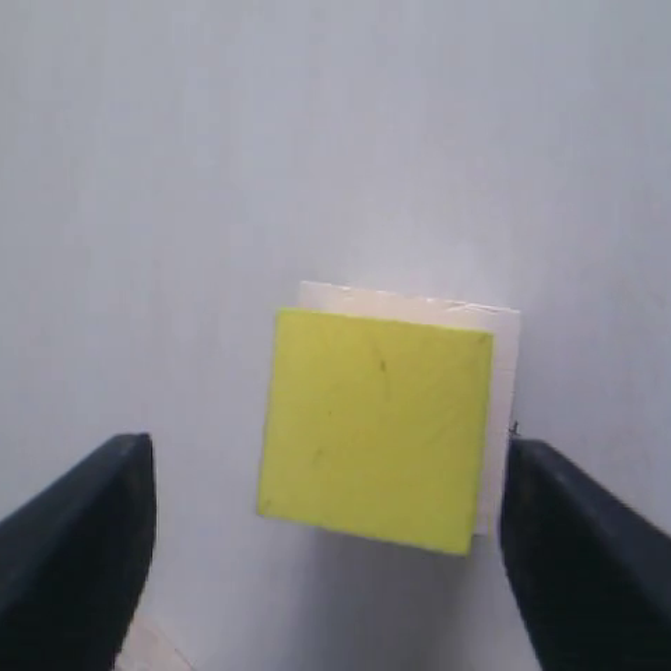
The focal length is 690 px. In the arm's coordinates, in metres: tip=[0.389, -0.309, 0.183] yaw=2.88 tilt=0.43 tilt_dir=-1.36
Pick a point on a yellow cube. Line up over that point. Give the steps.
Yellow cube: pixel (376, 415)
Where the gripper would land: (386, 428)
Gap right in the image ≈ -0.003 m
Gap up in the image ≈ 0.002 m
Image right, in the arm's axes = (cos(yaw), sin(yaw)) = (cos(2.88), sin(2.88)) = (-0.966, 0.259)
Image up, in the arm's axes = (-sin(yaw), cos(yaw)) = (-0.259, -0.966)
Move = gap right * image right + gap up * image up = -0.003 * (-0.966, 0.259) + 0.002 * (-0.259, -0.966) = (0.002, -0.003) m
Target = tip + move = (0.389, -0.309) + (0.002, -0.003) = (0.391, -0.312) m
Length of the move = sqrt(0.002^2 + (-0.003)^2) = 0.004 m
Already lined up (within 0.02 m)? 0.004 < 0.02, so yes
